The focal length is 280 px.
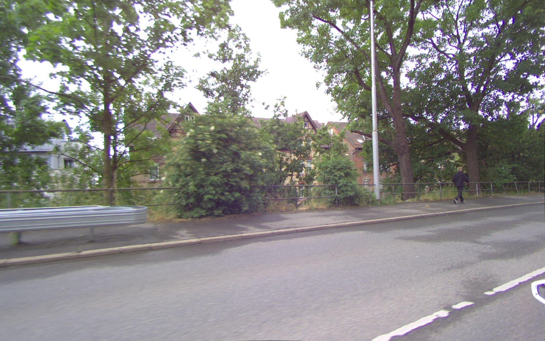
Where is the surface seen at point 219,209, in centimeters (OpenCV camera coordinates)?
(-173, 112, 876)

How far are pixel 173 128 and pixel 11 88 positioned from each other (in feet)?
58.6

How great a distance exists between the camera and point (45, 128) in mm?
15206

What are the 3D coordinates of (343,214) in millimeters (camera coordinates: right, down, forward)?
(2299, 1352, 9286)

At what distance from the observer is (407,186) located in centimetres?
1489

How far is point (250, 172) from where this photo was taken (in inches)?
374

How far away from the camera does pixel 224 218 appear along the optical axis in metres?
8.64

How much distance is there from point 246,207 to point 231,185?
997mm

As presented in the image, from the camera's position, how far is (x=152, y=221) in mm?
7506

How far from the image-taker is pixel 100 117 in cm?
932

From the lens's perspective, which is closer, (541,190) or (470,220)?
(470,220)

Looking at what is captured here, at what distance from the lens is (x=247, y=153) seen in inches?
355

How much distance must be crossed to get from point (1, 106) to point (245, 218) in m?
14.0

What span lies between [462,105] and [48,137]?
26.1 m

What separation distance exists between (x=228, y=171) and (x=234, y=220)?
1.70 m

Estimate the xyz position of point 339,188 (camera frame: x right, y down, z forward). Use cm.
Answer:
(268, 63, 1153)

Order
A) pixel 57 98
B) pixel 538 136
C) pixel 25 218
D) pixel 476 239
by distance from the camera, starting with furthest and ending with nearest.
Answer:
pixel 538 136, pixel 57 98, pixel 476 239, pixel 25 218

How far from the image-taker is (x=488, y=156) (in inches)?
774

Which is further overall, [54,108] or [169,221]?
[54,108]

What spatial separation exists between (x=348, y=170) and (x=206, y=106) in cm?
650

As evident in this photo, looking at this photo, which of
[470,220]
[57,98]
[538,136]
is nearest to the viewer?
[470,220]

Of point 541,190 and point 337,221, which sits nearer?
point 337,221

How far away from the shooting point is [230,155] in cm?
925
